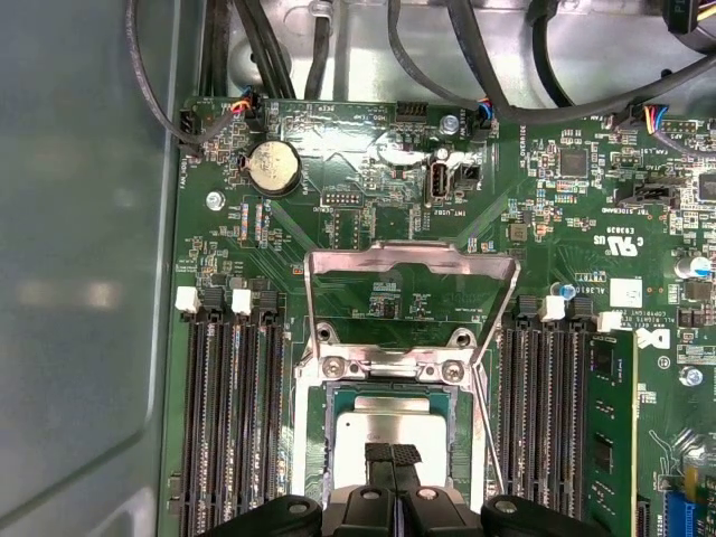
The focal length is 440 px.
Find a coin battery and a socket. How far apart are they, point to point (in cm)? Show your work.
Coin battery: pixel (273, 165), depth ≈ 17.6 cm
Socket: pixel (386, 395), depth ≈ 17.1 cm
Offset across the image ≈ 10.1 cm
Depth offset = 17.6 - 17.1 = 0.5 cm
Total distance = √(offset across the image² + depth offset²) = √(10.1² + 0.5²) = 10.1 cm
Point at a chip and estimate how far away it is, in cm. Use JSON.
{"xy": [393, 424], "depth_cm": 16.8}
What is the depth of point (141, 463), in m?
0.163
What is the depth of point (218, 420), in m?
0.174
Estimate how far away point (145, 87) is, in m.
0.146
